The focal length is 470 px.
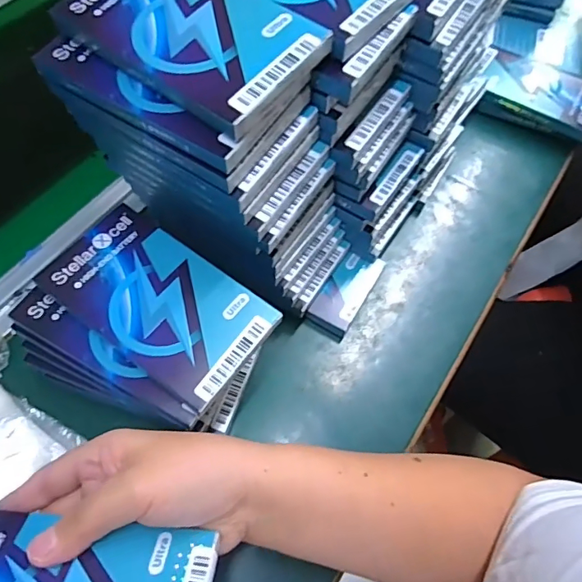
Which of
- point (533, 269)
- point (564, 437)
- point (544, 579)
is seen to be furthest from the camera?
point (533, 269)

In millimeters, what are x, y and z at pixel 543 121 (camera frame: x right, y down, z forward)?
(257, -172, 502)

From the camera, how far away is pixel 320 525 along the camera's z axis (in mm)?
254

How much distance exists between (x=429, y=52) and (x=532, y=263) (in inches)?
21.35

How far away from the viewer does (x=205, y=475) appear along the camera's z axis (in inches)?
8.87

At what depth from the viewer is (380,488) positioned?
263mm

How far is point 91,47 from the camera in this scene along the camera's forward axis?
25.9 cm

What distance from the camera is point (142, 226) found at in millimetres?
309

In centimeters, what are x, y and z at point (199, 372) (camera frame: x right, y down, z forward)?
(-5.3, 4.6, 26.5)

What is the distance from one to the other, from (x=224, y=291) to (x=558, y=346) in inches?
18.06

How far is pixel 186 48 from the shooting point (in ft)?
0.79

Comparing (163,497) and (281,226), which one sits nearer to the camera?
(163,497)

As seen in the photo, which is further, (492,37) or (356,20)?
(492,37)

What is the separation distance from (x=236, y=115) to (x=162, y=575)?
0.22 meters

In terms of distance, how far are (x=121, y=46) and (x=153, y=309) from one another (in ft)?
0.46

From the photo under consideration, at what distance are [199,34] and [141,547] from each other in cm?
25.8

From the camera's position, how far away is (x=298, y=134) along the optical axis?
0.908 feet

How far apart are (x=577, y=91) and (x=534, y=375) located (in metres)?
0.32

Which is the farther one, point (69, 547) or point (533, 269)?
point (533, 269)

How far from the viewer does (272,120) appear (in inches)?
9.90

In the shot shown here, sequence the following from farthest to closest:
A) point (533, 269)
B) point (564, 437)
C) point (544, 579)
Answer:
point (533, 269) → point (564, 437) → point (544, 579)

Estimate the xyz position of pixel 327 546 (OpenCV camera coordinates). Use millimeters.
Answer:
(20, 141, 257)

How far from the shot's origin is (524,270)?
2.510ft
